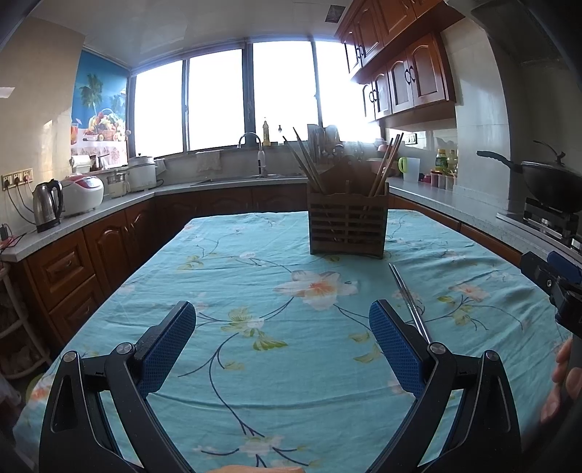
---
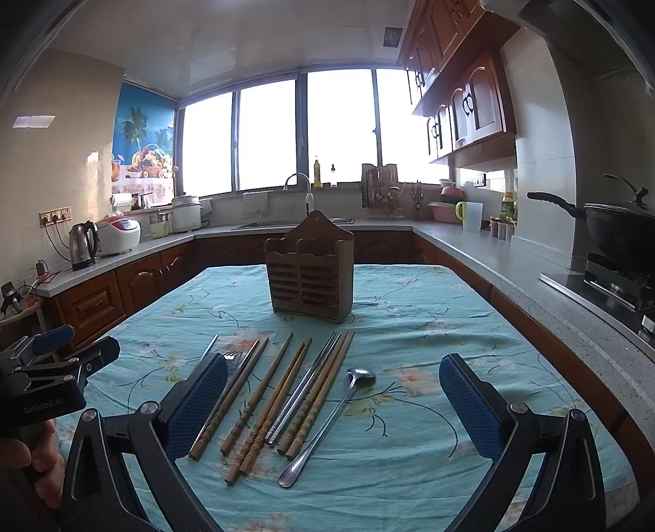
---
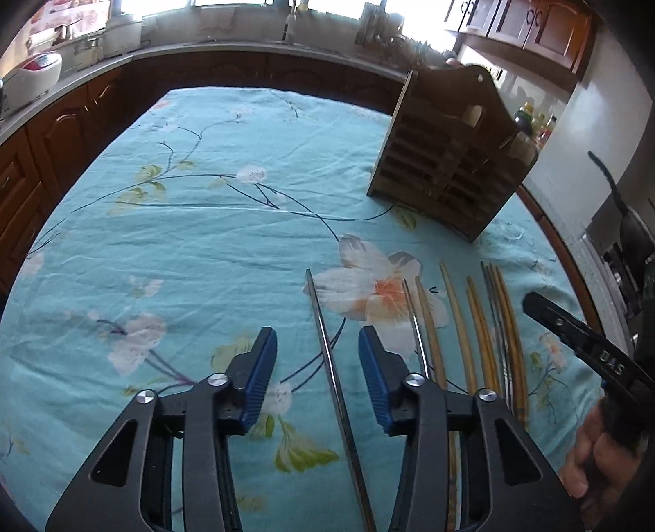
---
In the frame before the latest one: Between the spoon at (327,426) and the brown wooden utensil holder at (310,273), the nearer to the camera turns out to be the spoon.
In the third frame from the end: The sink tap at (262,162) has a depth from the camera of 1.72 meters.
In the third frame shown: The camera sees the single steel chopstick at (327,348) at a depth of 0.15 meters.
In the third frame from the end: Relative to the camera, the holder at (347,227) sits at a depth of 0.39 meters.
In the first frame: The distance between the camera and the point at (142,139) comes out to 1.90 meters.
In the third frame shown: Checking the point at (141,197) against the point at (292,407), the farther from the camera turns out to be the point at (141,197).
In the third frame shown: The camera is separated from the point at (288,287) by 0.17 meters.
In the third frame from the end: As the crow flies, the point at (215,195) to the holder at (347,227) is 1.18 meters.
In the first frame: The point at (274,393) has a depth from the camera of 0.16 meters.
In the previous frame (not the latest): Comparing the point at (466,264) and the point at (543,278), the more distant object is the point at (466,264).
